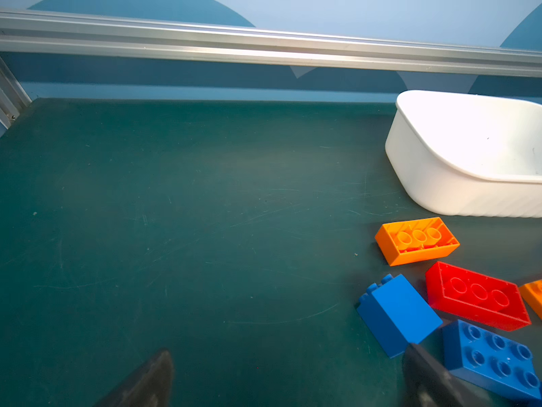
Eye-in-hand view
Of the pair the spot at pixel (x=100, y=211) and the spot at pixel (x=80, y=386), the one farther out is the spot at pixel (x=100, y=211).
The spot at pixel (x=270, y=371) and the spot at pixel (x=492, y=99) differ in depth, and the closer of them is the spot at pixel (x=270, y=371).
Straight-line distance, the spot at pixel (x=215, y=216) to the spot at pixel (x=80, y=386): 138 mm.
The vector from the spot at pixel (x=270, y=371) to the spot at pixel (x=434, y=201) has a length of 217 mm.
The scene depth at the spot at pixel (x=434, y=201) is 225 mm.
The scene depth at the spot at pixel (x=215, y=216) is 222 mm.
